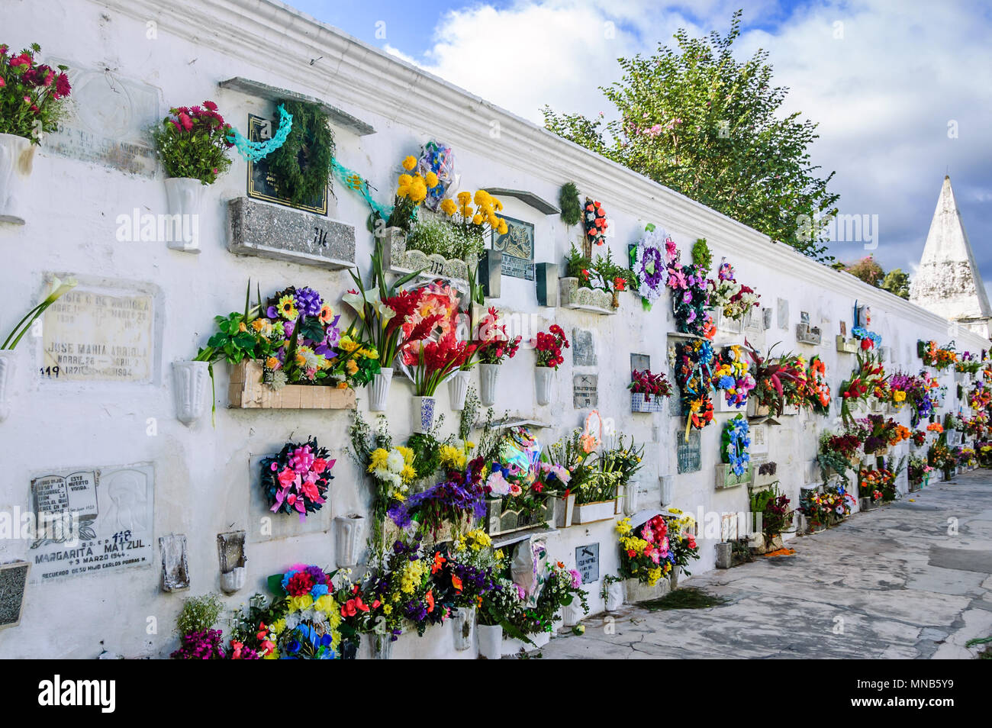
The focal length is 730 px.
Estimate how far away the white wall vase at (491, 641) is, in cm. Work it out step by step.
Endpoints: (489, 625), (489, 659)
Physical size ≈ 22.4 cm
Size in the image = 659 − 625 = 34 px
Distance from the camera = focal length × physical size / size in the image = 730 × 22.4 / 34 = 480.9 cm
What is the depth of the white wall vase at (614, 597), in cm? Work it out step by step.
Endpoints: (616, 582), (613, 612)
Physical size ≈ 25.9 cm
Size in the image = √((616 − 613)² + (612 − 582)²) = 30 px
Distance from the camera = focal length × physical size / size in the image = 730 × 25.9 / 30 = 630.2 cm
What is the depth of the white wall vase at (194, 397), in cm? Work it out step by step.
Endpoints: (185, 360), (190, 426)
Physical size ≈ 30.3 cm
Size in the image = √((190 − 185)² + (426 − 360)²) = 66 px
Distance from the camera = focal length × physical size / size in the image = 730 × 30.3 / 66 = 335.1 cm
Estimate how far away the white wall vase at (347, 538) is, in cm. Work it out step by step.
Endpoints: (349, 514), (350, 568)
Physical size ≈ 29.8 cm
Size in the image = √((350 − 349)² + (568 − 514)²) = 54 px
Distance from the camera = focal length × physical size / size in the image = 730 × 29.8 / 54 = 402.9 cm
